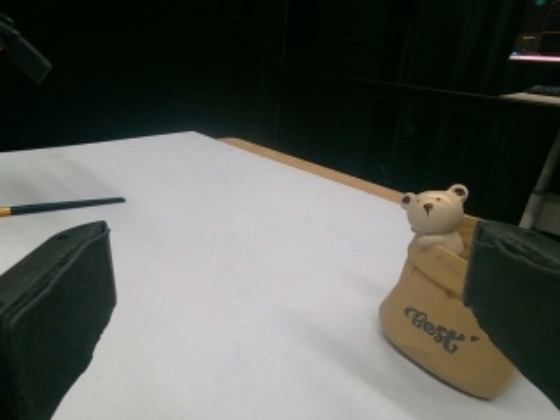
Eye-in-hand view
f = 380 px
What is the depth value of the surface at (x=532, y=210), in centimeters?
Approx. 152.5 cm.
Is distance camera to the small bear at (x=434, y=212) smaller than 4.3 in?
No.
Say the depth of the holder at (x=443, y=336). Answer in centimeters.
Approx. 21.3 cm.
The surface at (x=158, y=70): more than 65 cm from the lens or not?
Yes.
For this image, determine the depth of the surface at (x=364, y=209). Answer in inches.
Approx. 18.1 in.
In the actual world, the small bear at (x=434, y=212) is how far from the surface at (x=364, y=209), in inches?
Approx. 10.1 in.
